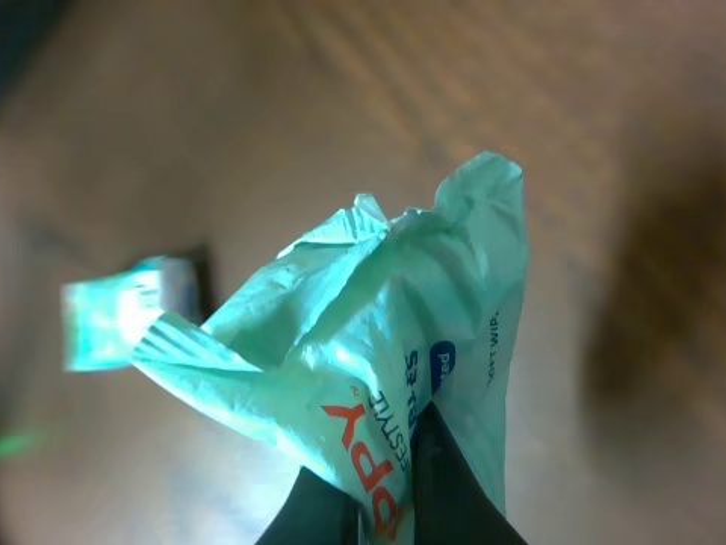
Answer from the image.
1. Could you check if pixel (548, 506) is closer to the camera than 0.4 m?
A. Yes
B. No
A.
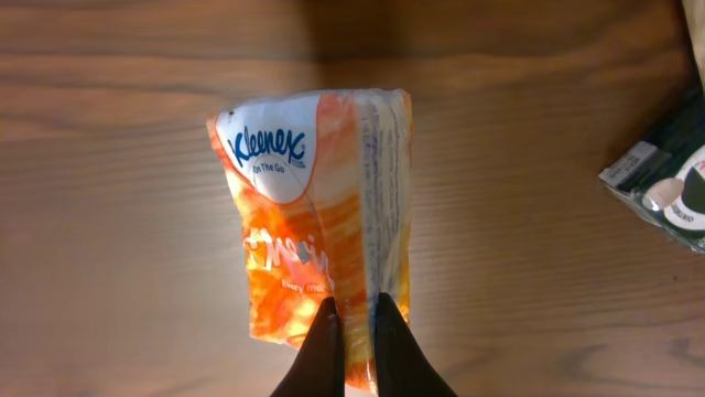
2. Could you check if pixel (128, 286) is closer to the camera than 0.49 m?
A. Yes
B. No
A.
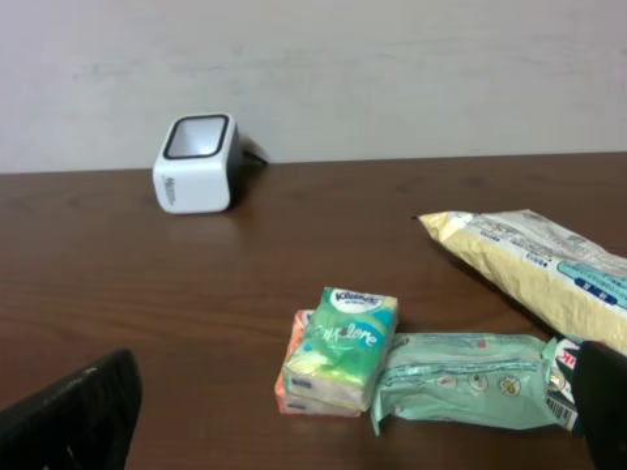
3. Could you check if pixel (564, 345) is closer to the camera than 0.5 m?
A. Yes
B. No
A.
